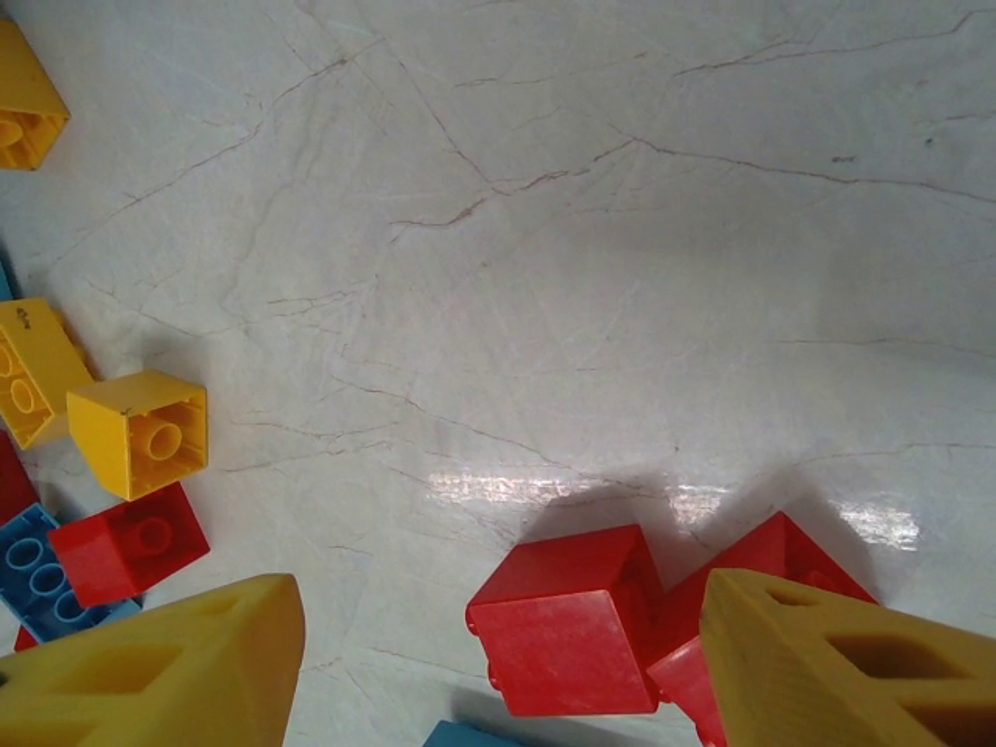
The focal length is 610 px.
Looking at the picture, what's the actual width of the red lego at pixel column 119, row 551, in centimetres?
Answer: The true width of the red lego at pixel column 119, row 551 is 3.1 centimetres.
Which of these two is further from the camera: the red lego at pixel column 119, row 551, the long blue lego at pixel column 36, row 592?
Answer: Looking at the red lego at pixel column 119, row 551 and the long blue lego at pixel column 36, row 592, the one further back is the long blue lego.
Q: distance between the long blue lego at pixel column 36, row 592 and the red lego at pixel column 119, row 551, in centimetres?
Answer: The actual distance between the long blue lego at pixel column 36, row 592 and the red lego at pixel column 119, row 551 is close to 7.6 centimetres.
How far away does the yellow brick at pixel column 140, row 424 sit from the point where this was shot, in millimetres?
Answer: The depth of the yellow brick at pixel column 140, row 424 is 197 millimetres.
